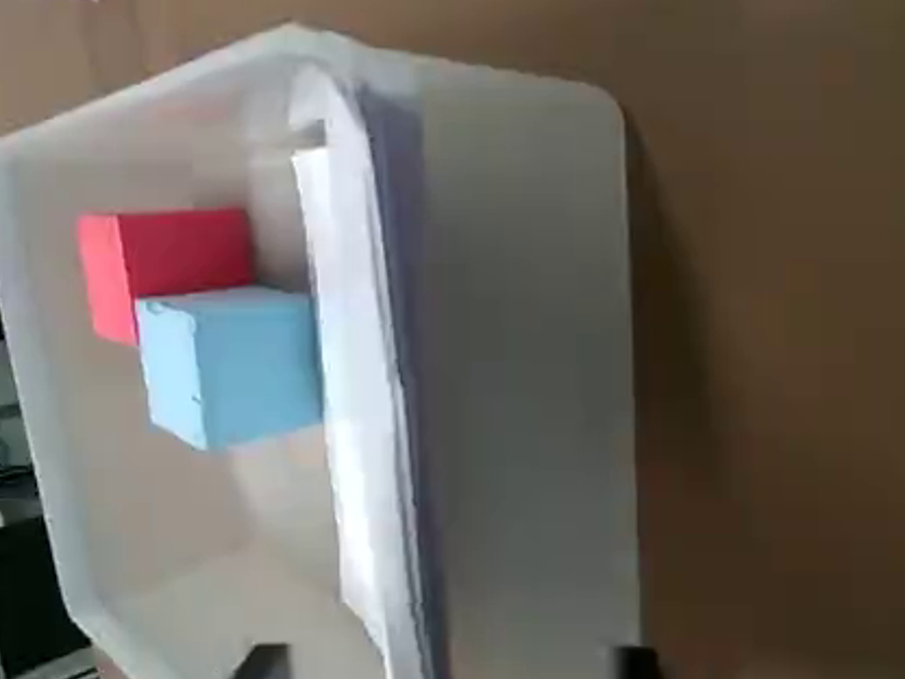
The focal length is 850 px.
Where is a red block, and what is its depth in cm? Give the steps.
Pixel: (159, 260)
Edge pixels: (86, 282), (253, 271)
Apparent span = sqrt((253 - 86)^2 + (282 - 271)^2) = 167 px
Actual span: about 8.3 cm
Depth = focal length * actual span / apparent span = 850 * 8.3 / 167 = 42.2 cm
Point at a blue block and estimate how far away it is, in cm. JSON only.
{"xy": [236, 364], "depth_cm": 35.8}
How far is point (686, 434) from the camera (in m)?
0.243
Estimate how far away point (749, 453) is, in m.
0.228
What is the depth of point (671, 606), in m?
0.260
